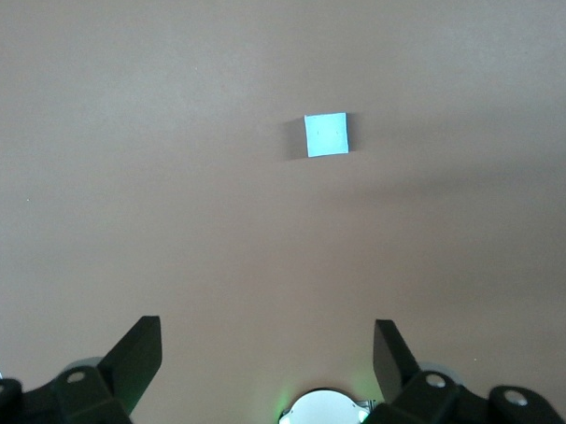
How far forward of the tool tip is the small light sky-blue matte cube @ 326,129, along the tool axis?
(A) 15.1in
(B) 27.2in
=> A
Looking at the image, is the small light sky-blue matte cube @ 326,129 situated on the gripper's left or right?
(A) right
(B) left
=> A
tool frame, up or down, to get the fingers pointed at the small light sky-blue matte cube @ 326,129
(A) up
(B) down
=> A
